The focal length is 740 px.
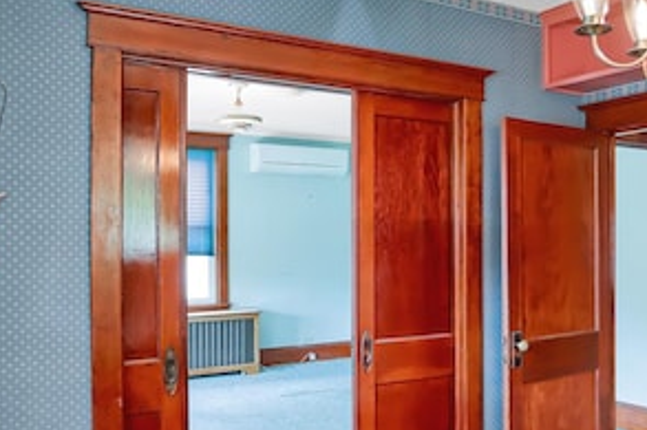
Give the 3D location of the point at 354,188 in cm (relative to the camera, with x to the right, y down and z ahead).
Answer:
(17, -13, 377)

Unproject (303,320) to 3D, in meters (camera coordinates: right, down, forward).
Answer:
(-0.20, 1.25, 8.88)

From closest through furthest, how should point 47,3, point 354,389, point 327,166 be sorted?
point 47,3, point 354,389, point 327,166

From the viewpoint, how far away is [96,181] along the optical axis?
3.22 m

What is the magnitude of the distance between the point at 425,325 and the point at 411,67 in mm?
1355

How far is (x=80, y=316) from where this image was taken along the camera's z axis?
10.4 feet

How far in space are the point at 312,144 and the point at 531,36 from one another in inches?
190

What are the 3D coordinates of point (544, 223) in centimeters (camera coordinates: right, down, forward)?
(118, 4, 383)

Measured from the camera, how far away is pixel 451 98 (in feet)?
13.1

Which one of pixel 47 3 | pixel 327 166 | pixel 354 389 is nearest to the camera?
pixel 47 3

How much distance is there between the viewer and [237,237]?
8.65 m

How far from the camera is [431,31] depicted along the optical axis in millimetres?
3938

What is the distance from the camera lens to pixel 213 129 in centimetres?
840

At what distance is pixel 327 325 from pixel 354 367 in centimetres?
525

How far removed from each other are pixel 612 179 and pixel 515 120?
2.92 ft

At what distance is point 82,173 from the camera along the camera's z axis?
10.6 ft

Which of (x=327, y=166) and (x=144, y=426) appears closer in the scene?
(x=144, y=426)

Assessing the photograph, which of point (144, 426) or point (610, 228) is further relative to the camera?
point (610, 228)

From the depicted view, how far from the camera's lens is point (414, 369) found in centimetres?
389

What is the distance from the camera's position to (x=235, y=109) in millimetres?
7215

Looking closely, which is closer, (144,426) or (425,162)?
(144,426)

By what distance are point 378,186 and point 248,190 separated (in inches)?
197

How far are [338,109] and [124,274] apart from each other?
409 cm
